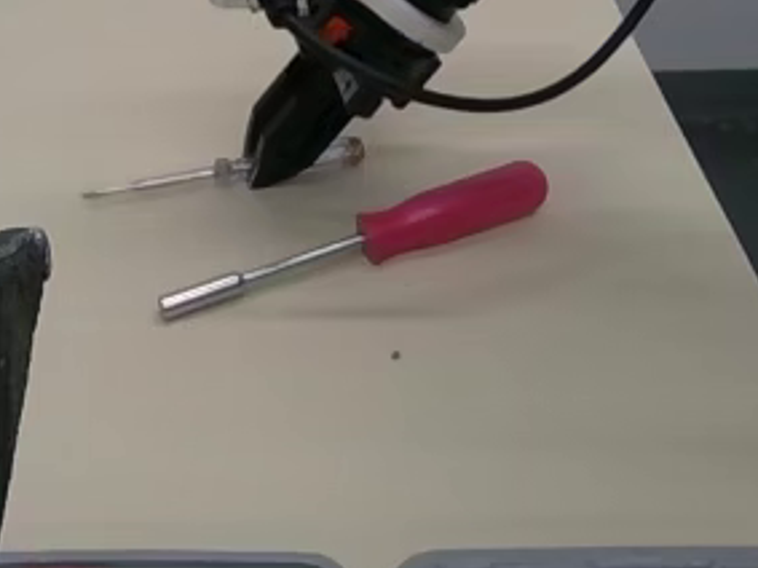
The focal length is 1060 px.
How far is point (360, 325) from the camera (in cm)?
40.1
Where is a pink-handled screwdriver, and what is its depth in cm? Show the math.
Location: (499, 196)
Edge pixels: (160, 309), (543, 181)
Size in pixels = sqrt((543 - 160)**2 + (309 - 181)**2) = 404 px
Actual size ~ 16.7 cm
Distance from the camera = focal length * actual size / size in pixels = 1060 * 16.7 / 404 = 43.8 cm
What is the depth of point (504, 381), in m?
0.373
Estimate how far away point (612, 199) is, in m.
0.460
